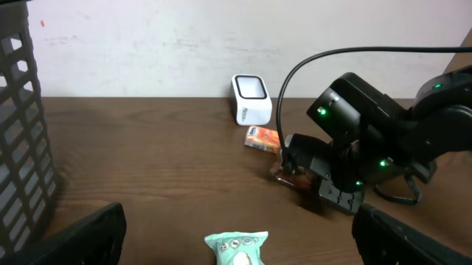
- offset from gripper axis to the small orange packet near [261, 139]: right: 5.2 cm / down: 17.2 cm
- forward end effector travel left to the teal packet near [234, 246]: 14.0 cm
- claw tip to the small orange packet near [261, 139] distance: 43.5 cm
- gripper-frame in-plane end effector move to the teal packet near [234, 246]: left: 0.3 cm / down: 19.2 cm
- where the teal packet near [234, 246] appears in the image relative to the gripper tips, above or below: below
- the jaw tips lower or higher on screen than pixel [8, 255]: higher
